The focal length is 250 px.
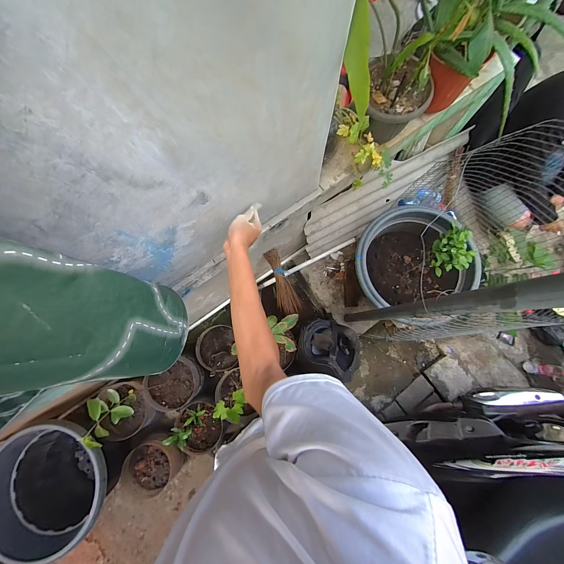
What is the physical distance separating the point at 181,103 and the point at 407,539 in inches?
17.66

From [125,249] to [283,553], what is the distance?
19.90 inches

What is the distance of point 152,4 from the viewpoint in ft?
0.72

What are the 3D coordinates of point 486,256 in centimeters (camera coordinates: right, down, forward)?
(110.4, -14.1, 136.5)

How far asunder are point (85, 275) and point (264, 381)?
321mm

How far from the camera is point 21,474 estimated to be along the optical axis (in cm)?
115.8

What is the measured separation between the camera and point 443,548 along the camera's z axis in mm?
152

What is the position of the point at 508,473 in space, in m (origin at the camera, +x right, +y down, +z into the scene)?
(0.782, 0.659, 0.870)

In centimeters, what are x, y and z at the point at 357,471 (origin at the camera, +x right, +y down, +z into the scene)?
(5.4, 13.6, 18.2)

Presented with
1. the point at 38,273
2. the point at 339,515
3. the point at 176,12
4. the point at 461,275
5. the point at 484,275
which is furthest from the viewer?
the point at 484,275

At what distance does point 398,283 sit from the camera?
48.00 inches

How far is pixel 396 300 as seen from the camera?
1.17 m

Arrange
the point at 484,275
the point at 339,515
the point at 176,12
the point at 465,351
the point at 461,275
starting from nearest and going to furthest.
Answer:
the point at 339,515, the point at 176,12, the point at 461,275, the point at 484,275, the point at 465,351

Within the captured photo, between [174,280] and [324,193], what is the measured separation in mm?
530

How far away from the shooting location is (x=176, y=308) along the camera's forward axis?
597 millimetres

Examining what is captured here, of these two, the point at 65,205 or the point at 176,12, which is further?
the point at 65,205

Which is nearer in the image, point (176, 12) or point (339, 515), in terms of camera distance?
point (339, 515)

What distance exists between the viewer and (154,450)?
1337 mm

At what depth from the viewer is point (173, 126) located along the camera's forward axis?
32.9cm

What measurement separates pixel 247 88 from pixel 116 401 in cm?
105.5

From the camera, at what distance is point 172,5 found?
228mm

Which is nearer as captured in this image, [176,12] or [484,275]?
[176,12]

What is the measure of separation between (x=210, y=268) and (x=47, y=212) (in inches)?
17.90
